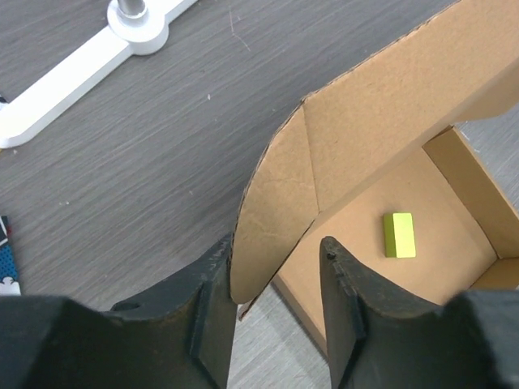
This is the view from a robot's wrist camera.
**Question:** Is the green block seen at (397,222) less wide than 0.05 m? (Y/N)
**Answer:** Y

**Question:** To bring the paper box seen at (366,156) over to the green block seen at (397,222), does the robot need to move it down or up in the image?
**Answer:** down

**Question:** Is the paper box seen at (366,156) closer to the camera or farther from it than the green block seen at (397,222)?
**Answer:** closer

